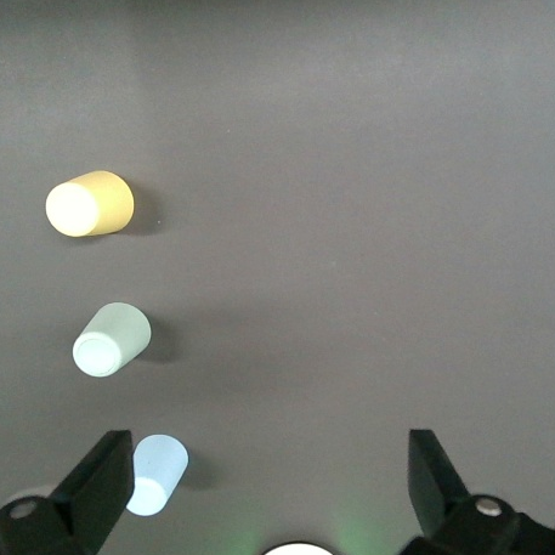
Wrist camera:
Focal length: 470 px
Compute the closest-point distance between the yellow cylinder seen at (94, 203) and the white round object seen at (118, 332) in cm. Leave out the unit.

9.8

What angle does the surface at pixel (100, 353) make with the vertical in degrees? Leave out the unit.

84

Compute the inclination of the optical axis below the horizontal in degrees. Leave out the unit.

75

